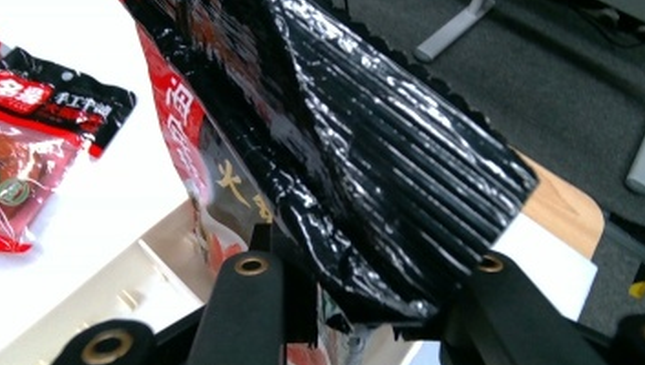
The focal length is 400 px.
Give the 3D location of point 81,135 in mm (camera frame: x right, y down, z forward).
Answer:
(-178, -34, 286)

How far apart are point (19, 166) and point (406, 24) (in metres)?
1.487

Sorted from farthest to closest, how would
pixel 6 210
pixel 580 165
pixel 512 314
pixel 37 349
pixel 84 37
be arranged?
pixel 580 165, pixel 84 37, pixel 6 210, pixel 37 349, pixel 512 314

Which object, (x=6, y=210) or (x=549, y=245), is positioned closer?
(x=6, y=210)

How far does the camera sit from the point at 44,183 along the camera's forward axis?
26.5cm

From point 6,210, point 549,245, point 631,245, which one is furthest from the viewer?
point 631,245

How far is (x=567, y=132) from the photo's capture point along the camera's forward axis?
1.335 m

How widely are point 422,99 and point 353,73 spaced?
1.2 centimetres

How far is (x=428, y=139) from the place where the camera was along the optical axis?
0.206ft

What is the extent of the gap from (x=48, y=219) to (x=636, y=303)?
4.367 feet

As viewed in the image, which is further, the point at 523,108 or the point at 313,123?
the point at 523,108

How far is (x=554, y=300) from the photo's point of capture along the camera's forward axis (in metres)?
0.287

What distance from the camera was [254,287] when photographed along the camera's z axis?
68 mm

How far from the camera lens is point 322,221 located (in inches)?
2.72

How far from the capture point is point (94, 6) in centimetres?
37.4

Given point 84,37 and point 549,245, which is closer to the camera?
point 549,245

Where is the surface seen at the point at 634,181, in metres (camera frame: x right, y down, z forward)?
(0.949, -0.003, 1.225)

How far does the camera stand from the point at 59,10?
0.364 metres

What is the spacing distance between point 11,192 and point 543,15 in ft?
6.387

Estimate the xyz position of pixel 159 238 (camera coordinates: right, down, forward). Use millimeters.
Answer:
(-93, 32, 224)

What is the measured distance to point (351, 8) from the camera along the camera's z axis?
1.525 meters

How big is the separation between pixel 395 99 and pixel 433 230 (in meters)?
0.022

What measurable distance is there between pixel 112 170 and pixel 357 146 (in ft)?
0.904
